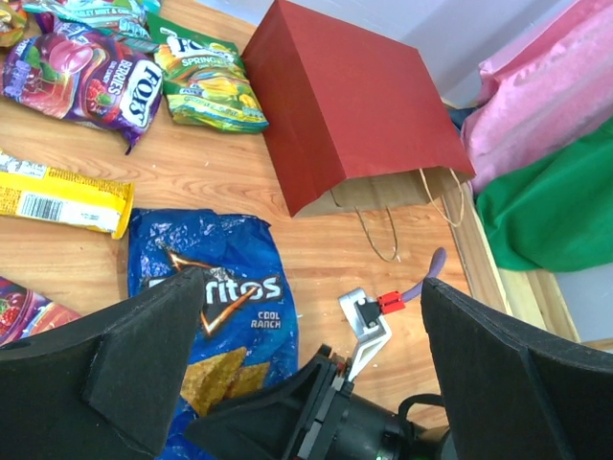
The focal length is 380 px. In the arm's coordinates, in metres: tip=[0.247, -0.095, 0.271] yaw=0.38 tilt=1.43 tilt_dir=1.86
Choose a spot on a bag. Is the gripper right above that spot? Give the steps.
Bag: at (245, 344)
Spot straight below the gripper: (157, 373)
Offset right in the image ≈ 0.070 m
Offset up in the image ≈ 0.030 m
Image right, in the arm's axes = (cos(yaw), sin(yaw)) = (cos(0.38), sin(0.38)) = (0.929, 0.371)
Image up, in the arm's axes = (-sin(yaw), cos(yaw)) = (-0.371, 0.929)
Move = offset right · image right + offset up · image up = 0.070 · (0.929, 0.371) + 0.030 · (-0.371, 0.929) = (0.054, 0.054) m
New position = tip + move = (0.247, -0.095) + (0.054, 0.054) = (0.301, -0.041) m
Length of the move = √(0.054² + 0.054²) = 0.076 m
Lined up (within 0.02 m)? 0.076 ≥ 0.02, so no
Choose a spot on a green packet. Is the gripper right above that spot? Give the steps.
Green packet: at (207, 88)
Spot straight below the gripper: (157, 373)
Offset right in the image ≈ -0.023 m (measured parallel to the ground, though from here the point appears right of the landing spot)
Offset up in the image ≈ 0.333 m
Image right, in the arm's axes = (cos(yaw), sin(yaw)) = (cos(0.38), sin(0.38)) = (0.929, 0.371)
Image up, in the arm's axes = (-sin(yaw), cos(yaw)) = (-0.371, 0.929)
Move = offset right · image right + offset up · image up = -0.023 · (0.929, 0.371) + 0.333 · (-0.371, 0.929) = (-0.145, 0.301) m
New position = tip + move = (0.247, -0.095) + (-0.145, 0.301) = (0.102, 0.206) m
Length of the move = √((-0.145)² + 0.301²) = 0.334 m
Lined up (within 0.02 m)? 0.334 ≥ 0.02, so no
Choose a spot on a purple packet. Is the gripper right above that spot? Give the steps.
Purple packet: at (73, 74)
Spot straight below the gripper: (157, 373)
Offset right in the image ≈ -0.152 m
Offset up in the image ≈ 0.260 m
Image right, in the arm's axes = (cos(yaw), sin(yaw)) = (cos(0.38), sin(0.38)) = (0.929, 0.371)
Image up, in the arm's axes = (-sin(yaw), cos(yaw)) = (-0.371, 0.929)
Move = offset right · image right + offset up · image up = -0.152 · (0.929, 0.371) + 0.260 · (-0.371, 0.929) = (-0.238, 0.185) m
New position = tip + move = (0.247, -0.095) + (-0.238, 0.185) = (0.009, 0.090) m
Length of the move = √((-0.238)² + 0.185²) = 0.301 m
Lined up (within 0.02 m)? 0.301 ≥ 0.02, so no
